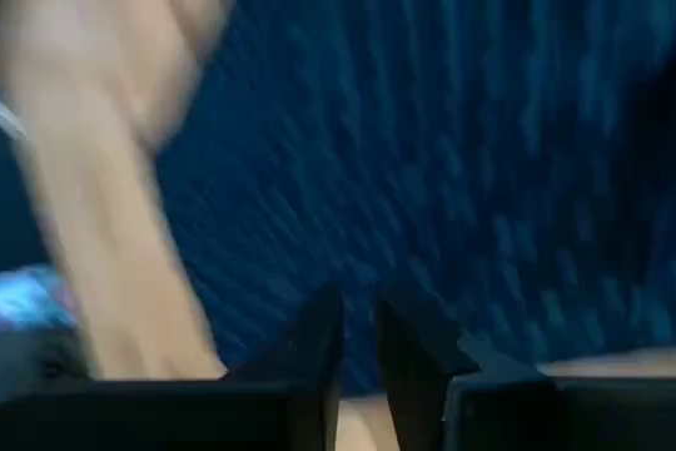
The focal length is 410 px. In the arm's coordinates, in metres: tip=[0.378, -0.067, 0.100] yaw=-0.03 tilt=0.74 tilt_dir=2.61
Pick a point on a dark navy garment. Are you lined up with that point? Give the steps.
Dark navy garment: pixel (451, 144)
Going straight down, the gripper lands at: (480, 263)
Error right in the image ≈ -0.014 m
Error up in the image ≈ 0.055 m
Image right, in the arm's axes = (cos(yaw), sin(yaw)) = (cos(-0.03), sin(-0.03)) = (1.000, -0.030)
Image up, in the arm's axes = (-sin(yaw), cos(yaw)) = (0.030, 1.000)
Move = error right * image right + error up * image up = -0.014 * (1.000, -0.030) + 0.055 * (0.030, 1.000) = (-0.012, 0.055) m
Goal = tip + move = (0.378, -0.067) + (-0.012, 0.055) = (0.366, -0.012) m
Distance to move = sqrt((-0.012)^2 + 0.055^2) = 0.056 m
Lined up (within 0.02 m)? 0.056 >= 0.02, so no
